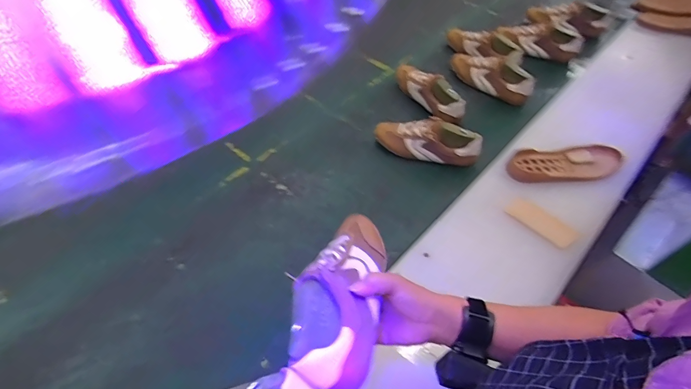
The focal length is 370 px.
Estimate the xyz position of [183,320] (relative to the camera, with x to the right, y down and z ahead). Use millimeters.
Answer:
(-291, 225, 661)

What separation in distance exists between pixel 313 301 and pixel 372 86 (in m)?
0.810

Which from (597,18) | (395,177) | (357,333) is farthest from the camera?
(597,18)

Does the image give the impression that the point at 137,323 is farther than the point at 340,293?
Yes

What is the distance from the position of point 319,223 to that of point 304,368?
1.482 ft

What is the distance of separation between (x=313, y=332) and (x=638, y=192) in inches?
46.42

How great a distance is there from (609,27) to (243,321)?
1.411 meters

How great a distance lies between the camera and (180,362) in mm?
610

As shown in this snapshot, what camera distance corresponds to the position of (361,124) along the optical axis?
1.011 meters

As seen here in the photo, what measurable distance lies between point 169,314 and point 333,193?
410 mm

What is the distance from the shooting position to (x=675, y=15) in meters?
1.199

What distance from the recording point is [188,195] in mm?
808

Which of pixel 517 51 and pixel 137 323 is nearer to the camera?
pixel 137 323

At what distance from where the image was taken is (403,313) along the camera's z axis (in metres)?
0.422

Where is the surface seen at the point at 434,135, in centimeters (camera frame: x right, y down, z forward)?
(21.2, -14.0, 87.6)

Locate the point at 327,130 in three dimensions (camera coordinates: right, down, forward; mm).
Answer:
(-50, -174, 1001)

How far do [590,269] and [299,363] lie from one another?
791mm

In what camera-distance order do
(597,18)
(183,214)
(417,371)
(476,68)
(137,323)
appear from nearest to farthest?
(417,371) → (137,323) → (183,214) → (476,68) → (597,18)

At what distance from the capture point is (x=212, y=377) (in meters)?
0.593

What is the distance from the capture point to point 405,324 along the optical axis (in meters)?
0.424

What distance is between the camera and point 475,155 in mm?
874

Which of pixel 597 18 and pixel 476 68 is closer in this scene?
pixel 476 68

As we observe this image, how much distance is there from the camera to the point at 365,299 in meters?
0.422
